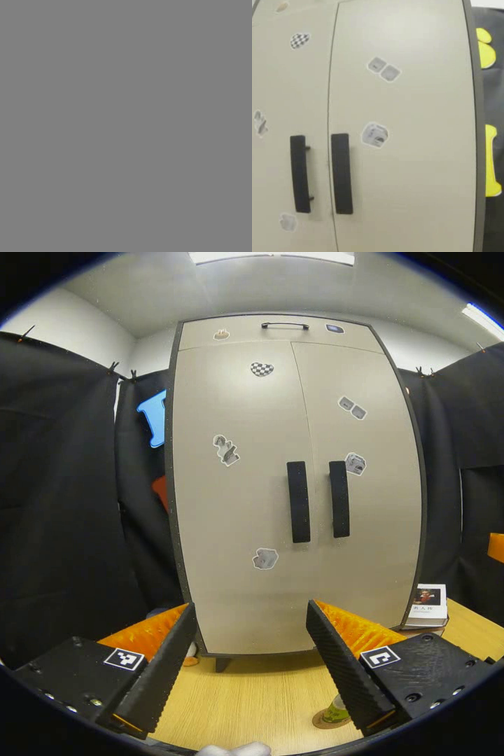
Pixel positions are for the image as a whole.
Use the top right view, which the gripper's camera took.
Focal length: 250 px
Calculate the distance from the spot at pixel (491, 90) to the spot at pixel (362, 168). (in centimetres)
Straight line: 73.4 centimetres.
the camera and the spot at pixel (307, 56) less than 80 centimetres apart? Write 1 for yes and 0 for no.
1
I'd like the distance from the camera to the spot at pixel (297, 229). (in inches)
16.7 inches or so.
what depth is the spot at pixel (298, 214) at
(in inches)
About 16.8 inches from the camera.
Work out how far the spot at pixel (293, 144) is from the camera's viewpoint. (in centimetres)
42.6 centimetres or so.
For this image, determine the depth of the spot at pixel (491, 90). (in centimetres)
About 89.3 centimetres.
